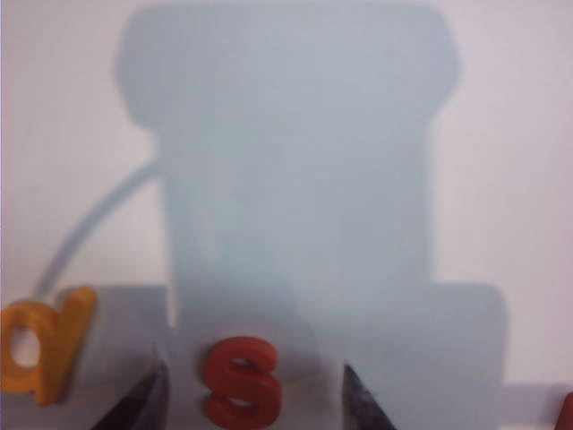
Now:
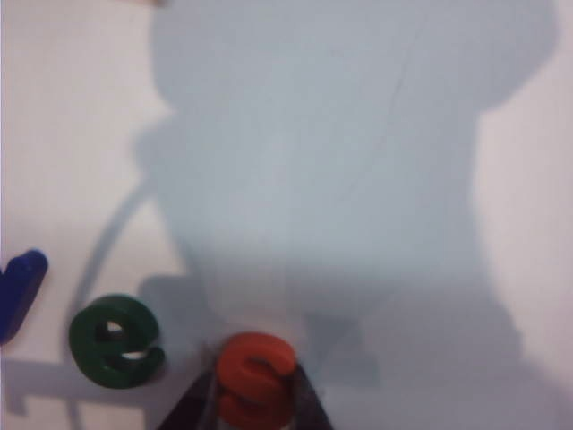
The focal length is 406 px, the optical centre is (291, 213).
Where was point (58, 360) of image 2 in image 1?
out of view
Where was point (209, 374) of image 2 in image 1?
on the gripper
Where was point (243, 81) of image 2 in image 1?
out of view
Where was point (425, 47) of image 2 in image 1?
out of view
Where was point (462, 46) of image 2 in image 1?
out of view
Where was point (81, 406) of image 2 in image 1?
out of view
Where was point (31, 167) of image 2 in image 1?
out of view
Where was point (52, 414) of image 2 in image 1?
out of view
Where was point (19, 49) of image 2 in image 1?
out of view
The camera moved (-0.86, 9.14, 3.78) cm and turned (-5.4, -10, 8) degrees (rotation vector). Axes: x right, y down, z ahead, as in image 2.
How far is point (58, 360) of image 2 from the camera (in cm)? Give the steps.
In image 1: out of view, so can't triangulate
Depth ≈ 11.2 cm
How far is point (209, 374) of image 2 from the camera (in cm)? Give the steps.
In image 1: it moves with the camera, so can't triangulate
Depth ≈ 9.0 cm
